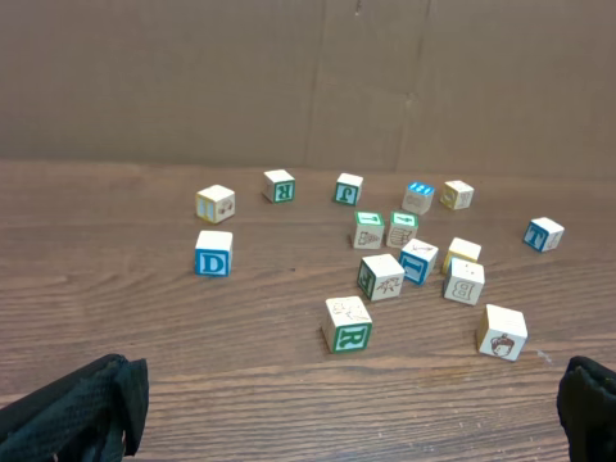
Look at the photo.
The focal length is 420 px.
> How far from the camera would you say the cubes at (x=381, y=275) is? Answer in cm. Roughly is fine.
Maybe 37 cm.
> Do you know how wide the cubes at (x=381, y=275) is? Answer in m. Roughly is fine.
About 0.04 m across.
